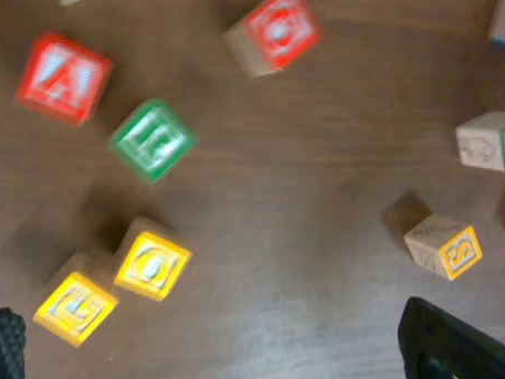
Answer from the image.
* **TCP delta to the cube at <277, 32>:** 4.0 cm right / 6.8 cm up / 13.1 cm forward
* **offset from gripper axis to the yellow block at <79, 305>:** 6.3 cm left / 6.0 cm down
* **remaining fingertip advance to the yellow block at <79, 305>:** 7.3 cm
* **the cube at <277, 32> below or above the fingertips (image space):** above
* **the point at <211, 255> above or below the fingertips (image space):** above
